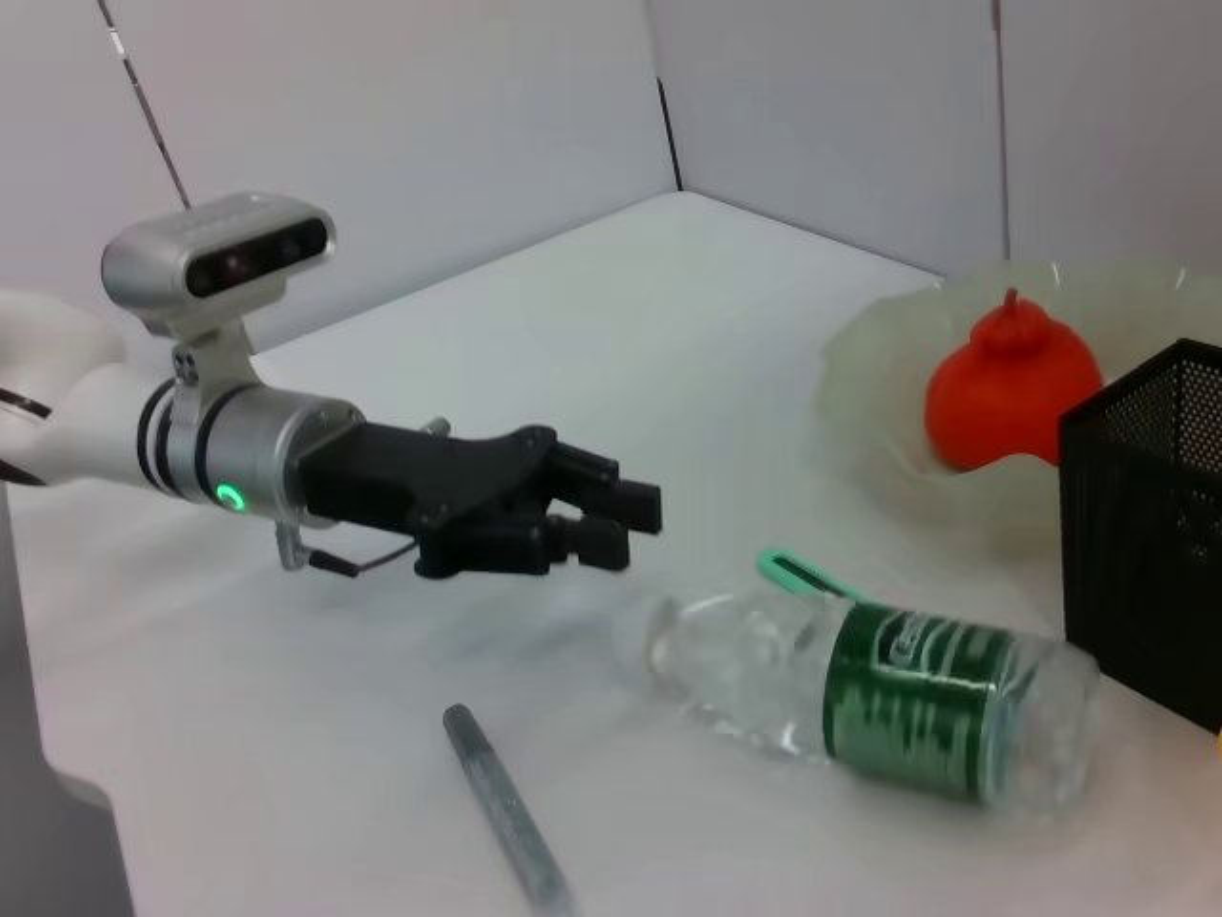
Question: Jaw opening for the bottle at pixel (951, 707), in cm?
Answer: 5.9 centimeters

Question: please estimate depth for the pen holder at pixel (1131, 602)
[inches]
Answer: 16.4 inches

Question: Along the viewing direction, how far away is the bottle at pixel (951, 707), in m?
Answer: 0.386 meters

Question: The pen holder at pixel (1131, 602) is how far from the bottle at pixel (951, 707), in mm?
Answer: 85 millimeters

